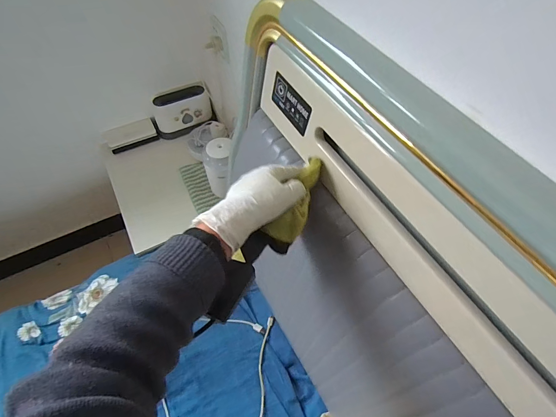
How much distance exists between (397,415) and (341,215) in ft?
0.878

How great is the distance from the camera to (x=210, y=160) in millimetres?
857

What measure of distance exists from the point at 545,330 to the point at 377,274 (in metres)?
0.173

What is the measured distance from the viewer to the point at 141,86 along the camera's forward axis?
1.033m

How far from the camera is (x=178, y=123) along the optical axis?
108.4 centimetres

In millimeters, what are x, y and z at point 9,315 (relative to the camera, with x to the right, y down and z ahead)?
(-697, 277, 826)

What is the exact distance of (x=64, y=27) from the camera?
34.17 inches

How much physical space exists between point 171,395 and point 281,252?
19.40 inches

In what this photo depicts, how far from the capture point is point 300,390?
2.365ft

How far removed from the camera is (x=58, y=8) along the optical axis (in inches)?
33.30

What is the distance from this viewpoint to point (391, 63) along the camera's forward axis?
13.64 inches

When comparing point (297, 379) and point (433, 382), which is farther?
point (297, 379)

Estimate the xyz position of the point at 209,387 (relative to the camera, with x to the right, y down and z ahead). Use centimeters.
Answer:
(-15.4, 40.1, 71.5)

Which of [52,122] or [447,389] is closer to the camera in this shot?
[447,389]

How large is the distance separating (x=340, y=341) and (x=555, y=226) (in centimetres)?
34.1

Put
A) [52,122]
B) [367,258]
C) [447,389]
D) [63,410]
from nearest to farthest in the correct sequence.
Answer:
[63,410], [447,389], [367,258], [52,122]

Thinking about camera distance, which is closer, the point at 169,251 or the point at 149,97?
the point at 169,251

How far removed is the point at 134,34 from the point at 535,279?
1131mm

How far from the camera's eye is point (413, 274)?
0.369 m

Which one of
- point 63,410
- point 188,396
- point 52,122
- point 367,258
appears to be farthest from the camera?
point 52,122

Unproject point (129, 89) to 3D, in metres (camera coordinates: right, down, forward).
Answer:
(-0.472, -0.379, 1.014)

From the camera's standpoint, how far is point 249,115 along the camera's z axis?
23.35 inches

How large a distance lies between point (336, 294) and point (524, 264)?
0.242 m
